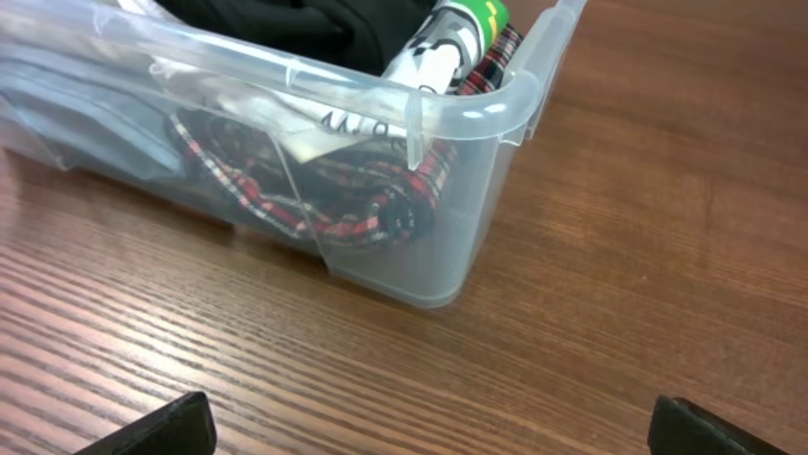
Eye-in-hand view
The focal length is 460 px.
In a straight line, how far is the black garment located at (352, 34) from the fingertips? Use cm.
16.7

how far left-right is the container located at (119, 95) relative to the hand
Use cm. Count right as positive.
-15.4

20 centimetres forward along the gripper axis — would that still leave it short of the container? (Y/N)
N

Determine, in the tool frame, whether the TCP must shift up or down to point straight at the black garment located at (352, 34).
up

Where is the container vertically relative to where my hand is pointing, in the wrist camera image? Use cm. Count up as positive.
+4.9

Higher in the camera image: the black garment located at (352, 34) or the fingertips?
the black garment located at (352, 34)

